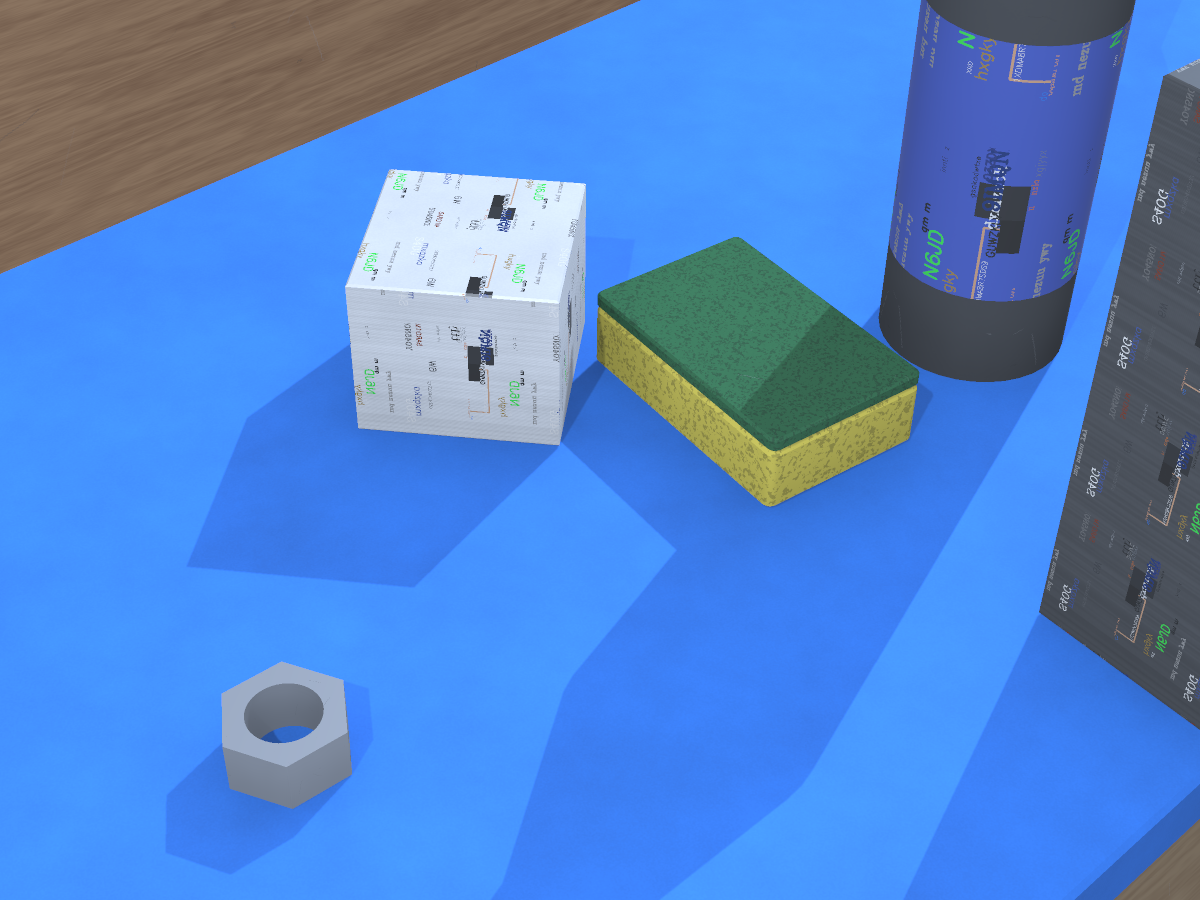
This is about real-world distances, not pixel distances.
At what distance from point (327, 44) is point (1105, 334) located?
2.098ft

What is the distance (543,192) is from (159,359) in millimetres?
171

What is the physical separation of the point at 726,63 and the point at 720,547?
13.98 inches

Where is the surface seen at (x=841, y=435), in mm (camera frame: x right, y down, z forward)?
(89, -5, 697)

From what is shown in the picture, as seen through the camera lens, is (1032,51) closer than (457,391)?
Yes

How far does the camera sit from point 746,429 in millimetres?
686

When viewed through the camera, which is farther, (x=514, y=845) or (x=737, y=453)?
(x=737, y=453)

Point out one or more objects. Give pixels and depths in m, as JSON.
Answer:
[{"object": "box", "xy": [468, 306], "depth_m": 0.684}, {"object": "sponge", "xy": [755, 369], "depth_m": 0.706}]

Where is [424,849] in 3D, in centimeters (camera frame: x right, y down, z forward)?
(-5.4, 12.2, 57.8)

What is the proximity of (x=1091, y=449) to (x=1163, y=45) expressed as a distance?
1.453 ft

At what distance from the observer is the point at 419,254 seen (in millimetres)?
700

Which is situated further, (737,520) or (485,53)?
(485,53)

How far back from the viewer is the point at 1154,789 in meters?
0.599

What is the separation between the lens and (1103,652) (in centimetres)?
63.9

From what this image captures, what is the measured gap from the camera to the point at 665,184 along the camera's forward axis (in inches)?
34.05

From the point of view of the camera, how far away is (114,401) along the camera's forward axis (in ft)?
2.430

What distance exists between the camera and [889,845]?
58.1cm

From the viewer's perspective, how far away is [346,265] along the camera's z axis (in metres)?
0.813
